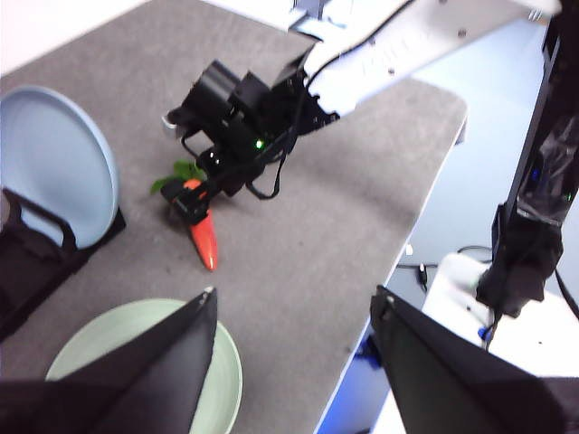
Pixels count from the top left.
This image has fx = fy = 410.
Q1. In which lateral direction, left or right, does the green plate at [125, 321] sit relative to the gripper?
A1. Left.

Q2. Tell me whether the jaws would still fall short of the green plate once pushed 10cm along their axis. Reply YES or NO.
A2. YES.

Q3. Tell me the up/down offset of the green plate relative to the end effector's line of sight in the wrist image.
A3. Down 20.9cm.

